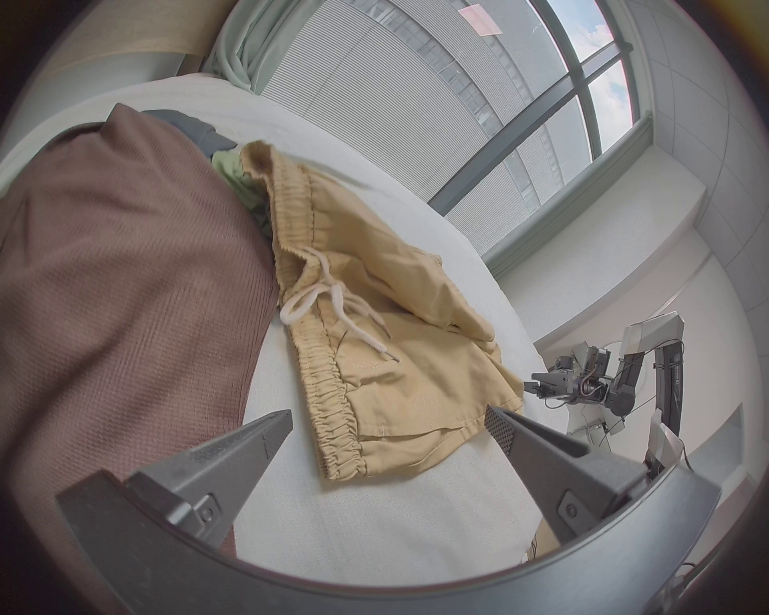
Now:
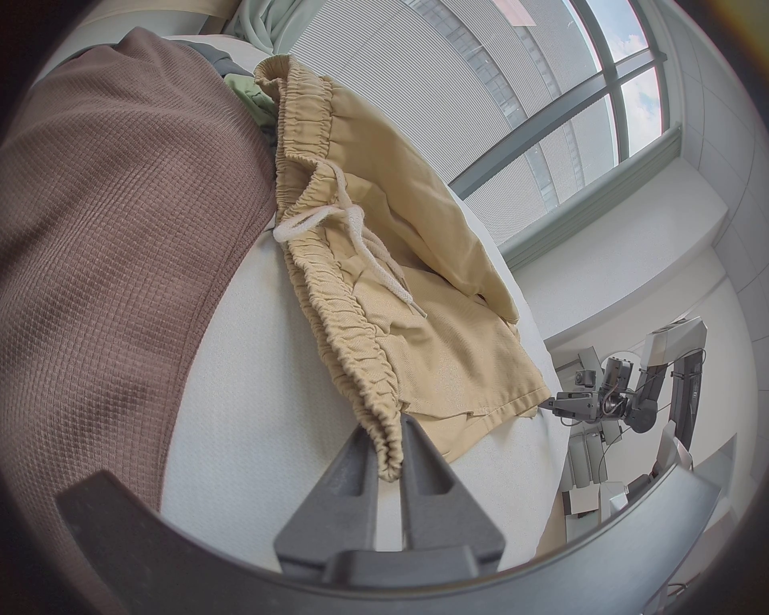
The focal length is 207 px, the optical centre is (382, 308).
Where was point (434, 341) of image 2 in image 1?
[408, 375]
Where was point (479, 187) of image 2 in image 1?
[462, 198]
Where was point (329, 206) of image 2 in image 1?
[319, 285]
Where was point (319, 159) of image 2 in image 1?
[307, 250]
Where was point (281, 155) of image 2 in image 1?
[277, 246]
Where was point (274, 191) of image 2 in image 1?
[275, 274]
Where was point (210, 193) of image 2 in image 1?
[234, 300]
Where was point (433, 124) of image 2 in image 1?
[411, 143]
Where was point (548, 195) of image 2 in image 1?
[529, 196]
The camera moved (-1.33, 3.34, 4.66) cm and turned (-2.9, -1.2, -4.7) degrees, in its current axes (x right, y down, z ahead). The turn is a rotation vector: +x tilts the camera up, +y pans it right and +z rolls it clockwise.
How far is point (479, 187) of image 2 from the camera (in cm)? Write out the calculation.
Same point in image 1: (462, 198)
Lens distortion: too large to triangulate
Depth ≈ 120.0 cm
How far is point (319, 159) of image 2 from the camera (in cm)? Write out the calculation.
Same point in image 1: (307, 250)
Lens distortion: too large to triangulate
Depth ≈ 10.6 cm
